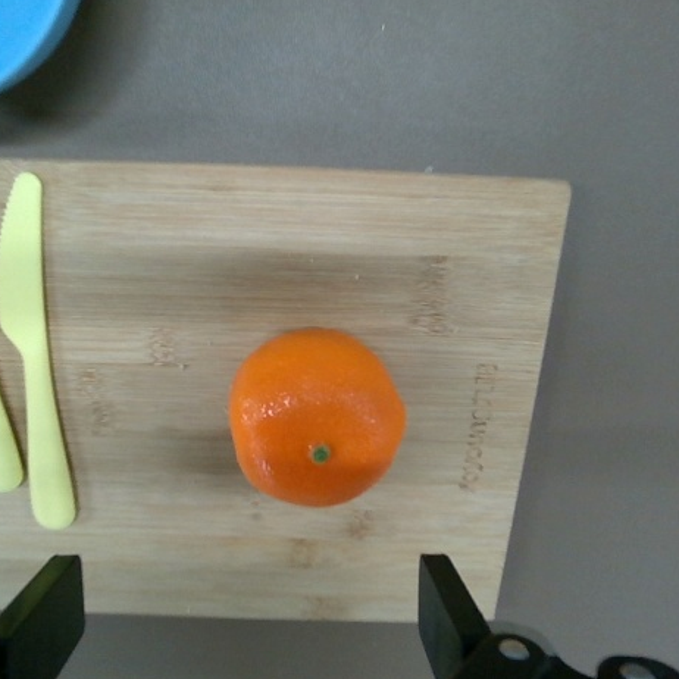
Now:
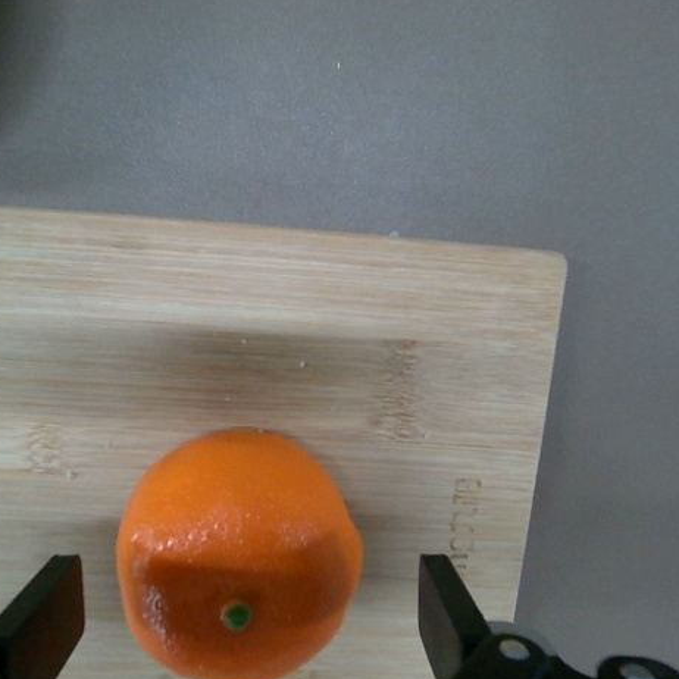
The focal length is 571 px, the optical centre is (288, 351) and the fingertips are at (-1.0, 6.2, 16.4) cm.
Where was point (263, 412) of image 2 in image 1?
[327, 315]
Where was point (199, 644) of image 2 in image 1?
[293, 474]
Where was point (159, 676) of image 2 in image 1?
[252, 514]
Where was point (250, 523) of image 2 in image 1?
[327, 391]
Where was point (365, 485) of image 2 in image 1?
[406, 370]
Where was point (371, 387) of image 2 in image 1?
[410, 293]
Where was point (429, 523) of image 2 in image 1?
[456, 399]
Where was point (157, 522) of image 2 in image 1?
[261, 392]
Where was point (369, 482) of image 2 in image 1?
[409, 368]
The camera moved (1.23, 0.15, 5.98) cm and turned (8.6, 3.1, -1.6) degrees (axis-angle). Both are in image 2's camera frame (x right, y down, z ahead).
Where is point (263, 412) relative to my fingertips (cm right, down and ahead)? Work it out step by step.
In image 1: (327, 315)
Lens distortion: small
Corrected for the turn = (327, 315) rotated by (-8.6, -3.1, 1.6) degrees = (296, 402)
Disparity in x = 296 - 263 = 33 px
Pixels from centre = 296 - 288 = 8 px
Depth = (focal length * move right - pixels from centre * move ahead) / disparity = (571 * 1.23 - 8 * 5.98) / 33 = (702.33 - 47.84) / 33 = 654.49 / 33 = 19.8 cm
Right of the camera = (x - centre x) * depth / focal length = (263 - 288) * 19.8 / 571 = -0.9 cm
Down from the camera = (y - centre y) * depth / focal length = (412 - 351) * 19.8 / 571 = 2.1 cm
Offset = (right, down, depth) - fingertips = (-0.9, 2.1, 19.8) - (-1.0, 6.2, 16.4) = (0.1, -4.1, 3.4) cm
Between the fingers? no
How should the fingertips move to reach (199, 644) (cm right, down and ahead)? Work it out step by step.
In image 1: (293, 474)
Lens distortion: small
Corrected for the turn = (293, 474) rotated by (-8.6, -3.1, 1.6) degrees = (257, 567)
Disparity in y = 567 - 644 = -77 px
Pixels from centre = 567 - 351 = 216 px
Depth = (focal length * move down - pixels from centre * move ahead) / disparity = (571 * 0.15 - 216 * 5.98) / (-77) = (85.65 - 1291.68) / (-77) = -1206.03 / (-77) = 15.7 cm
Right of the camera = (x - centre x) * depth / focal length = (199 - 288) * 15.7 / 571 = -2.4 cm
Down from the camera = (y - centre y) * depth / focal length = (644 - 351) * 15.7 / 571 = 8.1 cm
Offset = (right, down, depth) - fingertips = (-2.4, 8.1, 15.7) - (-1.0, 6.2, 16.4) = (-1.4, 1.9, -0.7) cm
Between the fingers? maybe
